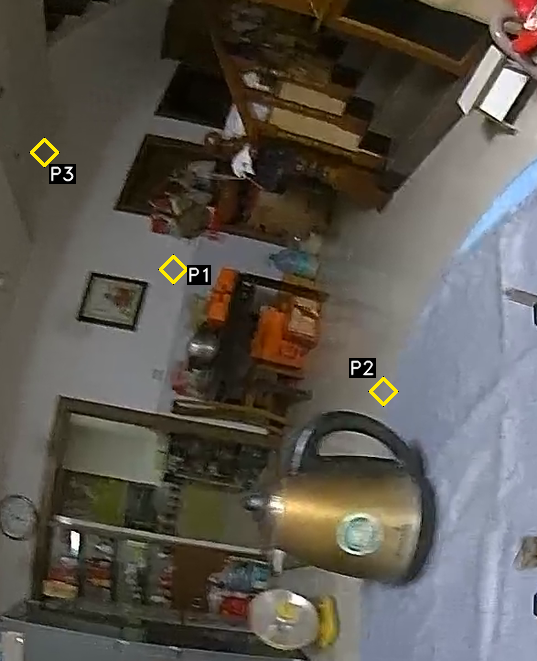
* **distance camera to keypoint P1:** 5.3 m.
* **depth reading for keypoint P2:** 2.7 m.
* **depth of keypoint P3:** 5.2 m.
